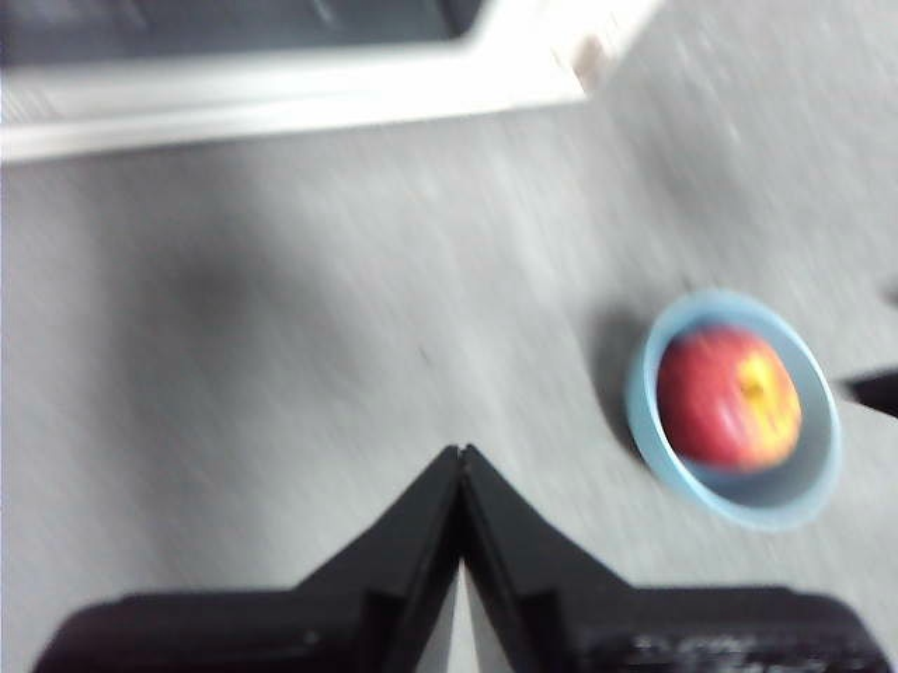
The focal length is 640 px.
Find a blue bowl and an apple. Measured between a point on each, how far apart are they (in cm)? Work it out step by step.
Blue bowl: pixel (808, 487), depth ≈ 34.2 cm
Apple: pixel (726, 396), depth ≈ 33.8 cm
Gap in the image plane ≈ 6.7 cm
Depth gap = 34.2 - 33.8 = 0.4 cm
Straight-line distance = √(gap in the image plane² + depth gap²) = √(6.7² + 0.4²) = 6.7 cm
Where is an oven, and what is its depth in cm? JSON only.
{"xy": [309, 83], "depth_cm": 32.5}
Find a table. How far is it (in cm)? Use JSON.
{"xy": [281, 351], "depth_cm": 33.5}
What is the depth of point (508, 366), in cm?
37.2
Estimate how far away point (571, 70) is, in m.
0.373
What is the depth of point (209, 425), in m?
0.313
